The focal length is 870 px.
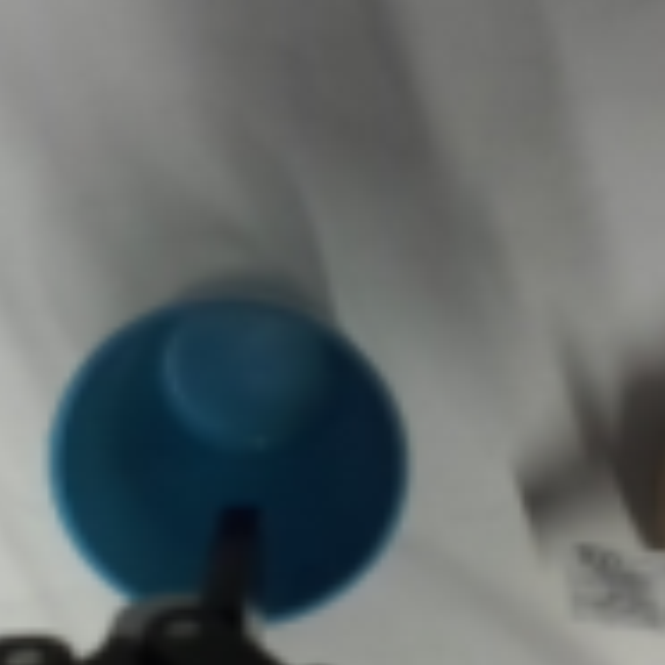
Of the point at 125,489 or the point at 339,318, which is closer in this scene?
the point at 125,489

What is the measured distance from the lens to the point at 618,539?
0.928 ft

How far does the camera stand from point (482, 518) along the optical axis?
0.28 metres

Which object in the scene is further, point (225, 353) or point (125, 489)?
point (225, 353)

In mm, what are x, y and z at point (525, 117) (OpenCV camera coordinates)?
(55, -60, 250)

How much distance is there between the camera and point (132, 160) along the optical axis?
0.25 metres

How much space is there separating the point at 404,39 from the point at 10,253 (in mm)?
128

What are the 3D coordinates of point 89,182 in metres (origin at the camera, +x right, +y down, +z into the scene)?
(-0.069, -0.042, 0.253)

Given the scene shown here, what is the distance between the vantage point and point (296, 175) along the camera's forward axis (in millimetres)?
253

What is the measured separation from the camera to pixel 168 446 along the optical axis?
0.25 m

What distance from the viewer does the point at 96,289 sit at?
10.25 inches

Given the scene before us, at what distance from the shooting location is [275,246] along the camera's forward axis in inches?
10.15

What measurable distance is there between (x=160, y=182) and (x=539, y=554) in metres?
0.17

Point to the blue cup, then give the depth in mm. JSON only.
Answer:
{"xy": [225, 454], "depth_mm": 263}

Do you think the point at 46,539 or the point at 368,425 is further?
the point at 46,539

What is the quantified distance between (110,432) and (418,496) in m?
0.10

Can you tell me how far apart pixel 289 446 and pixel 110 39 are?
12.5 centimetres

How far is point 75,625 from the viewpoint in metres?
0.29
